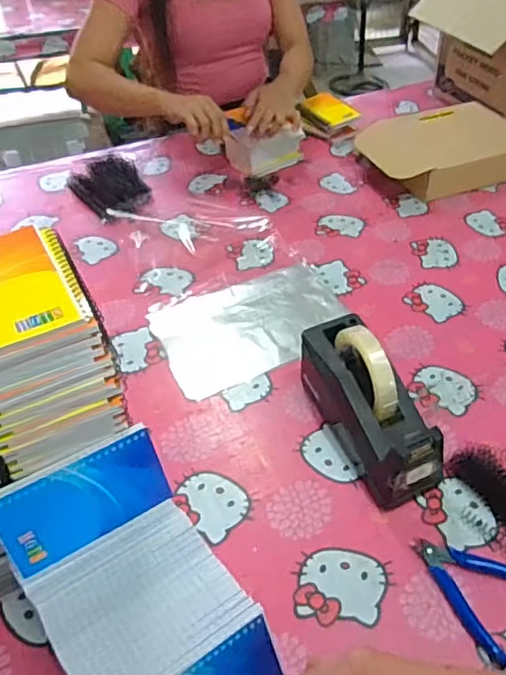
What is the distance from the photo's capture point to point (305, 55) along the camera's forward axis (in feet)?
3.81

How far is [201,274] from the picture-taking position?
0.88 meters

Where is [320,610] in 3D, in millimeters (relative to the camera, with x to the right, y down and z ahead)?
(64, 251, 520)

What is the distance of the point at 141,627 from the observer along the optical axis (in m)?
0.46

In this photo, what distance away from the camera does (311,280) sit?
85.4cm

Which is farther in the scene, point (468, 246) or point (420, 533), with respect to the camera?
point (468, 246)

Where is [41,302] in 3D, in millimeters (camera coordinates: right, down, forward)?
(-147, -26, 409)

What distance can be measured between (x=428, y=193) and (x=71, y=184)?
2.217 feet

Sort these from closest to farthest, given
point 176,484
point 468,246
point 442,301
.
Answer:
point 176,484, point 442,301, point 468,246

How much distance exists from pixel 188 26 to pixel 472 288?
0.80 m

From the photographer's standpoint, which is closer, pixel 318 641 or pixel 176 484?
pixel 318 641

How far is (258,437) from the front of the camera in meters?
0.66

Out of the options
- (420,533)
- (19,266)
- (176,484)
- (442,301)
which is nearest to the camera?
(19,266)

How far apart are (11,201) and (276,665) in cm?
92.1

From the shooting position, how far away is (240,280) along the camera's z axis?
87.2 centimetres

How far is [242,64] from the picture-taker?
1208 millimetres

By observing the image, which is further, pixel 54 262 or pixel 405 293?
pixel 405 293

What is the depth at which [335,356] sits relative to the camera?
24.39 inches

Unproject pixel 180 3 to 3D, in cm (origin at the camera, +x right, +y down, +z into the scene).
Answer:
(-14.5, -67.6, 110.4)

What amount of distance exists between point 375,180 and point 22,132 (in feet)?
5.65

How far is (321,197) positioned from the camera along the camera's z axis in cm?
102.6

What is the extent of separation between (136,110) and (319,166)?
1.211 feet

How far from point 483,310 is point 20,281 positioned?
24.36 inches
